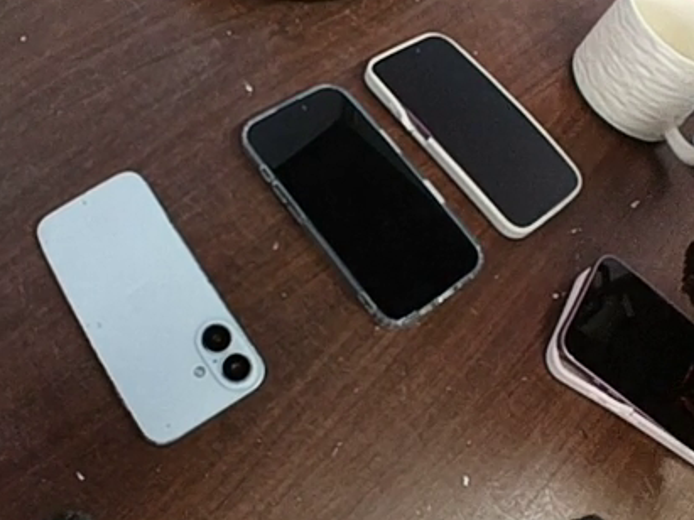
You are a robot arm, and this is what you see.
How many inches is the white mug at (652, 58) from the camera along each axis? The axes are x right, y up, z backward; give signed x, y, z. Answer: [8.5, 5.3, -12.4]
